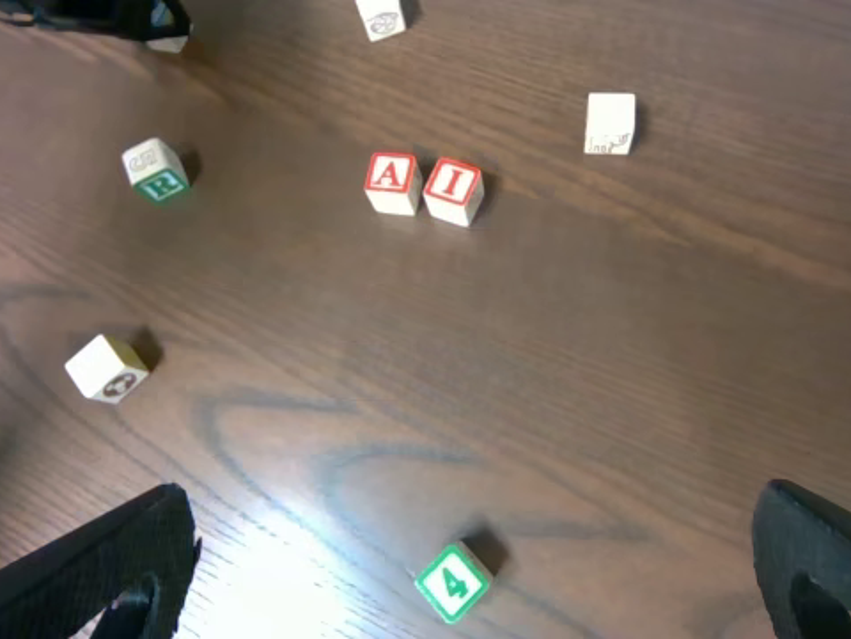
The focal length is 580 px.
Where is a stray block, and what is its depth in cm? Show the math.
Location: (456, 189)
Edges: (442, 218), (466, 165)
Size in pixels = √((466 - 442)² + (218 - 165)²) = 58 px
Actual size ≈ 3.8 cm
Distance = focal length · actual size / size in pixels = 580 · 3.8 / 58 = 38.0 cm
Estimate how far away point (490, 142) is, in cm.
41.7
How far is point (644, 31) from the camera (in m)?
0.430
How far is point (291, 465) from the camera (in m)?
0.362
